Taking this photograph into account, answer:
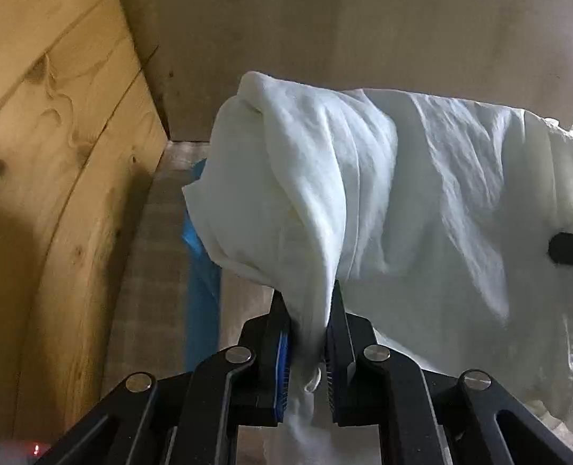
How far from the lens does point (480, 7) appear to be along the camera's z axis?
214 millimetres

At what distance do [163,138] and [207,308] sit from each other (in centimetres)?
20.0

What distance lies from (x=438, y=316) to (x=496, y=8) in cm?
29.8

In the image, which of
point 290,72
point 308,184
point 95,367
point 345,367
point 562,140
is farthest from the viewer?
point 290,72

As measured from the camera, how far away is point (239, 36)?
25.5 centimetres

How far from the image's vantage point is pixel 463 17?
0.742ft

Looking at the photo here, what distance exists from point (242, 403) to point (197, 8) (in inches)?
11.61

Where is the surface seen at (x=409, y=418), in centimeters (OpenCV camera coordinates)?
(2.1, 3.5, 5.0)

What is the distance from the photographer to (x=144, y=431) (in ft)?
0.17

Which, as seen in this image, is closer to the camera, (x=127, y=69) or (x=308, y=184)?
(x=308, y=184)

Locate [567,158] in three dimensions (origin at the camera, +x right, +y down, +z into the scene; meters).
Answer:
(0.173, -0.041, 0.142)

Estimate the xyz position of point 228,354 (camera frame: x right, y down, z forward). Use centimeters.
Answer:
(-1.4, 3.0, 7.4)

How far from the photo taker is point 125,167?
0.26 metres

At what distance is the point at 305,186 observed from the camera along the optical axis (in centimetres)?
9.3

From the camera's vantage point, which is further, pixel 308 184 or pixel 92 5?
pixel 92 5

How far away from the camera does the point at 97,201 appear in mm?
230

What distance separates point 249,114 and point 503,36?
30.0cm

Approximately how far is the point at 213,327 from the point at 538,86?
16.57 inches

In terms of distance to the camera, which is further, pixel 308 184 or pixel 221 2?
pixel 221 2

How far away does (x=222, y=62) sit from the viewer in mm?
274

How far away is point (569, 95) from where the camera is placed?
270 millimetres

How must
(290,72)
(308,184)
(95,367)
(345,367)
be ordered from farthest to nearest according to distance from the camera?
(290,72) > (95,367) > (308,184) > (345,367)

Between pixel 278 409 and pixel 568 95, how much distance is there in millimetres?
461
